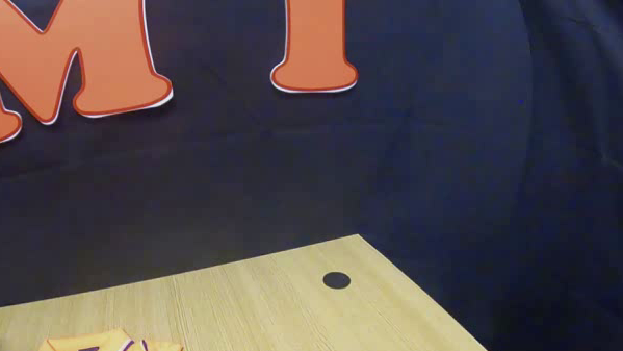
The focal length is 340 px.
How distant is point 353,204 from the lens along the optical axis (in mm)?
718

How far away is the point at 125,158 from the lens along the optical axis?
474mm

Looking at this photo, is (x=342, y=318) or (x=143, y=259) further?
(x=143, y=259)

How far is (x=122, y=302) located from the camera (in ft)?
1.657

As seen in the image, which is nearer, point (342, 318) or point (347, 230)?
point (342, 318)

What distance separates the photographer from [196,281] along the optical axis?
589mm

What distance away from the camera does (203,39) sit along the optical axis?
451 millimetres

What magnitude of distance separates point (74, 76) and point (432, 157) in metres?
0.687

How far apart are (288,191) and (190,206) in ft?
0.611

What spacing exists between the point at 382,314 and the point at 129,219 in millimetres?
478

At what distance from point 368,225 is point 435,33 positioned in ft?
1.662

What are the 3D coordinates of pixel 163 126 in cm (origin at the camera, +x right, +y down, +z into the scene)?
(-22.2, -9.5, 48.3)

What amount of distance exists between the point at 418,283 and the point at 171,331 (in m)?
0.653

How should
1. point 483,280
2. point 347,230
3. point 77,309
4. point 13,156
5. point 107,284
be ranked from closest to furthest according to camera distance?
1. point 13,156
2. point 77,309
3. point 107,284
4. point 347,230
5. point 483,280

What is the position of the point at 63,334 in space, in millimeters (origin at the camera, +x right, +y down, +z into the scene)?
(-421, 297, 395)

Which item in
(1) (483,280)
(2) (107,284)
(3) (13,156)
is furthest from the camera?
(1) (483,280)

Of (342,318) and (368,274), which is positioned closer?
(342,318)

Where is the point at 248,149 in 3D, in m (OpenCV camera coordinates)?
(-0.105, -0.051, 0.561)

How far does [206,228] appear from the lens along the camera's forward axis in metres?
0.595

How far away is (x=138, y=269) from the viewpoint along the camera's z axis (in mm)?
564

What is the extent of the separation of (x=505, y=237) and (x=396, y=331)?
54.9cm

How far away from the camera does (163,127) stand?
19.03 inches

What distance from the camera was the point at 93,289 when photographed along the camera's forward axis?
530 mm
